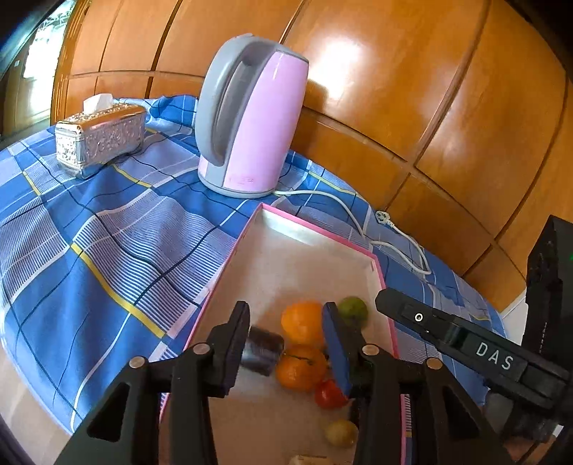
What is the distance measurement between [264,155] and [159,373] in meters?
0.299

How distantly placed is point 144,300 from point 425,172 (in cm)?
57.3

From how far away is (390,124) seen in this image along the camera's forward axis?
388mm

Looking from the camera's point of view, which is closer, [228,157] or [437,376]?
[437,376]

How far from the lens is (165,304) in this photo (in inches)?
6.40

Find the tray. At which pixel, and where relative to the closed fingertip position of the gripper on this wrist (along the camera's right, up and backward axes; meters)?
(232, 260), offset (-0.050, 0.023, -0.079)

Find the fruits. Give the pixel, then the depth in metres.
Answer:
(302, 352), 0.151 metres

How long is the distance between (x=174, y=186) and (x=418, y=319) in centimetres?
33.9

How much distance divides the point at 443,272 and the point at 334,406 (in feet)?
1.613

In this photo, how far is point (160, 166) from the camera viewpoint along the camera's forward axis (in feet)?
1.064

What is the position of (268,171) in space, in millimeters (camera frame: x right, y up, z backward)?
(-24, 120, -327)

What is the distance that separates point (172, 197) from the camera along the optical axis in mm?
276

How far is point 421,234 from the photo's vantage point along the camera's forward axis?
511mm

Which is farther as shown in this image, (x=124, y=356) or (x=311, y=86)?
(x=311, y=86)

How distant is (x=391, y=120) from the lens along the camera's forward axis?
1.249 feet

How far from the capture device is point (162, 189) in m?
0.280

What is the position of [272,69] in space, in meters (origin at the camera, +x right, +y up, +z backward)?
(-0.015, 0.229, -0.211)

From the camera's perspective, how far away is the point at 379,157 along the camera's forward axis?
0.441 metres

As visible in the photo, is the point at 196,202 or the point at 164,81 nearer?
the point at 196,202
